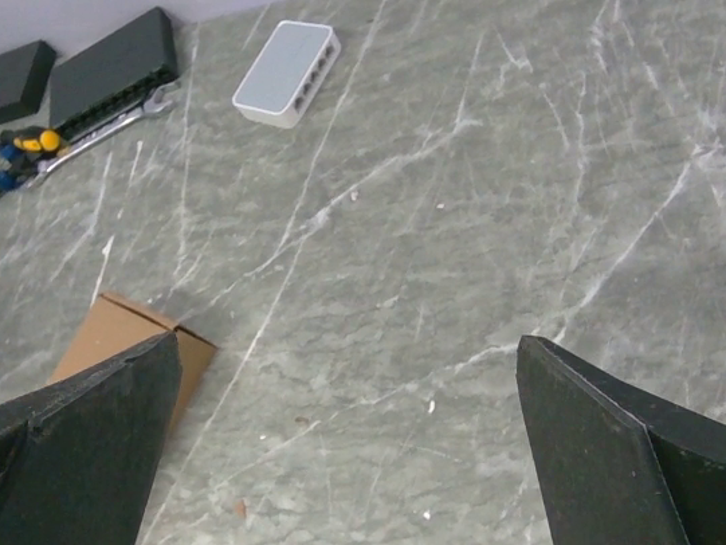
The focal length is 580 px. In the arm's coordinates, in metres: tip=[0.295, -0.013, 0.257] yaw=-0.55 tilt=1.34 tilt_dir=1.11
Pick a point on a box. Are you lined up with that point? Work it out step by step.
Box: pixel (121, 322)
Spot straight below the gripper: (510, 468)
Error right in the image ≈ -0.280 m
Error up in the image ≈ 0.116 m
Image right, in the arm's axes = (cos(yaw), sin(yaw)) = (cos(-0.55), sin(-0.55)) = (0.853, -0.523)
Image up, in the arm's axes = (-sin(yaw), cos(yaw)) = (0.523, 0.853)
Move = error right × image right + error up × image up = -0.280 × (0.853, -0.523) + 0.116 × (0.523, 0.853) = (-0.178, 0.245) m
New position = tip + move = (0.295, -0.013) + (-0.178, 0.245) = (0.117, 0.232) m
Length of the move = √((-0.178)² + 0.245²) = 0.303 m
Lined up (within 0.02 m)? 0.303 ≥ 0.02, so no
